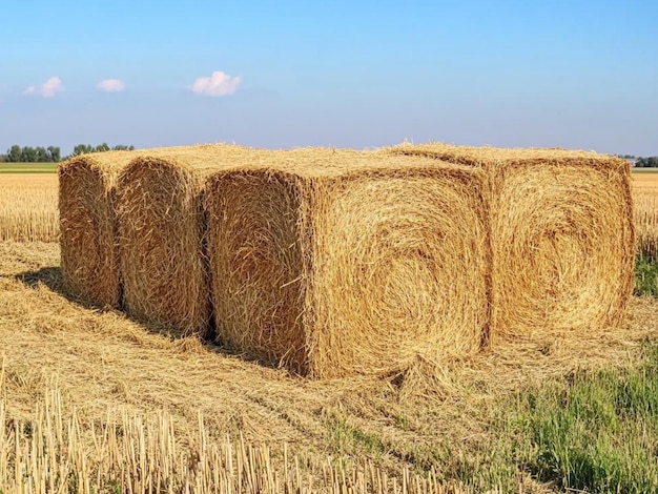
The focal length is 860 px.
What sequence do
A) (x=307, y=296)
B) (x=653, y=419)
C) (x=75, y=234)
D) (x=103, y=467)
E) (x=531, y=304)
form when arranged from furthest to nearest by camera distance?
(x=75, y=234)
(x=531, y=304)
(x=307, y=296)
(x=653, y=419)
(x=103, y=467)

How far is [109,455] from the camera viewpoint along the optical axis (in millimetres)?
4945

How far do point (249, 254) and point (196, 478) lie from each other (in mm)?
3865

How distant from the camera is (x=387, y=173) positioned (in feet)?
25.7

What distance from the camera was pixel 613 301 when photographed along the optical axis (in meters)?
9.89

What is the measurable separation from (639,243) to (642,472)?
1020 cm

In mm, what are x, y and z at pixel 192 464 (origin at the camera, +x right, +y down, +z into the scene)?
(-760, 1212, 4809)

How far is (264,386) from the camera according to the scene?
727cm

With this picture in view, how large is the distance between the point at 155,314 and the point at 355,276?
3.01m

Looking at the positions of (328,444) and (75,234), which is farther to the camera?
(75,234)

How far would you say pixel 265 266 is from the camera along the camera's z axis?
7.96 metres

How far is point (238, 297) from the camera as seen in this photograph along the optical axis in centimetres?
834

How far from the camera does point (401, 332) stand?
8.01 metres

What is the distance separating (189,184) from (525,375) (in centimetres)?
383

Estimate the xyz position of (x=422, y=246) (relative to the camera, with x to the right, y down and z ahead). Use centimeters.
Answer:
(88, 0, 812)

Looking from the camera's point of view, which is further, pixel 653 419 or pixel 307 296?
pixel 307 296

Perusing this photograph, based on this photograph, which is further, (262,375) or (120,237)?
(120,237)

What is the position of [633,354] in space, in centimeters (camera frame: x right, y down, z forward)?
(299, 106, 846)

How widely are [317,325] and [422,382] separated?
1.06 meters

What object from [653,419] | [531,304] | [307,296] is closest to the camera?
[653,419]

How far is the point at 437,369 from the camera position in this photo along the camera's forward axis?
721 cm

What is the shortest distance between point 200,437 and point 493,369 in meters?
3.83

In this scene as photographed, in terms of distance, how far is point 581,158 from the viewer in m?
9.50
